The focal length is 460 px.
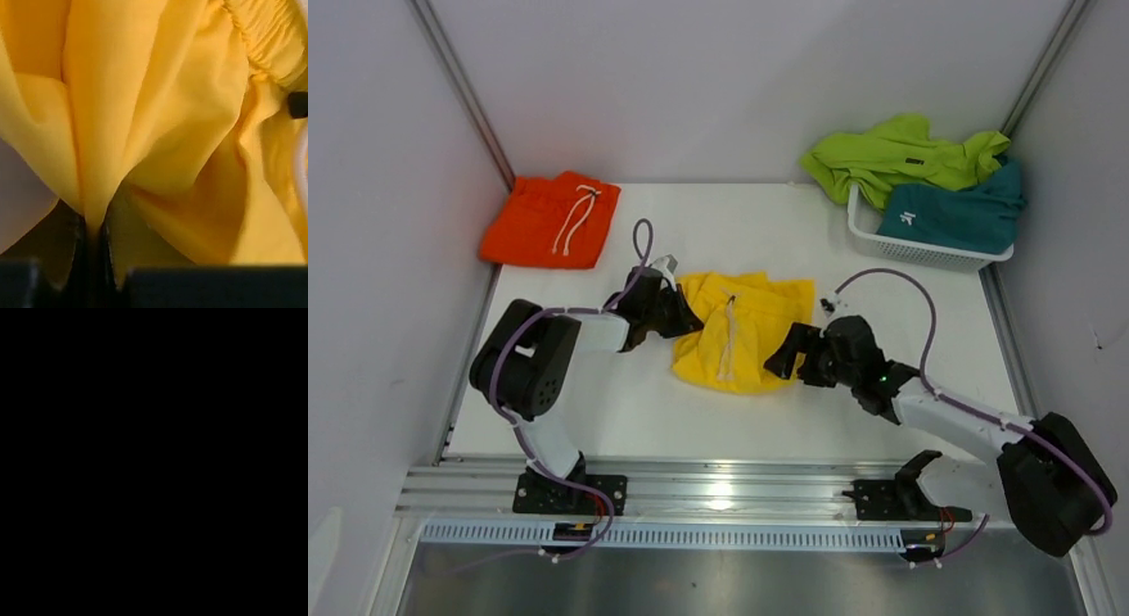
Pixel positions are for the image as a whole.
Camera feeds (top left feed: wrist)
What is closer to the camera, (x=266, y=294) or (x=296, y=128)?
(x=266, y=294)

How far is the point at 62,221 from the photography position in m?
0.102

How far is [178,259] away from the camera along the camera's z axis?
8.5 cm

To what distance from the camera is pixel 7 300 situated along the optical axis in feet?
0.108

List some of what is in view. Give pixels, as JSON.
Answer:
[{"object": "white drawstring", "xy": [300, 161]}]

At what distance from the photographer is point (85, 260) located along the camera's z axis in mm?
80

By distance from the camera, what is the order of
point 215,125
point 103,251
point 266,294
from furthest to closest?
point 215,125 → point 103,251 → point 266,294

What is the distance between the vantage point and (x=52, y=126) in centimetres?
11.0

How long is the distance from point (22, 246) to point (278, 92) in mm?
148

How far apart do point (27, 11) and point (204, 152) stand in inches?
3.11

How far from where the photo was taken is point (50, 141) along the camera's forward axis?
0.110m

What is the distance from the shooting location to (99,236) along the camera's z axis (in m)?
0.096

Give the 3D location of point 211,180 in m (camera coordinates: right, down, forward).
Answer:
(0.021, 0.010, 0.176)

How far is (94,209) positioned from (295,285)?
0.076 metres

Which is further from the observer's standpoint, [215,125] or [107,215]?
[215,125]

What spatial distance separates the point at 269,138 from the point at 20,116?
0.129 meters

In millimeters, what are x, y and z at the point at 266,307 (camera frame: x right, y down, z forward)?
(8, 11, 35)

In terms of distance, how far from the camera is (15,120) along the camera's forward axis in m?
0.110
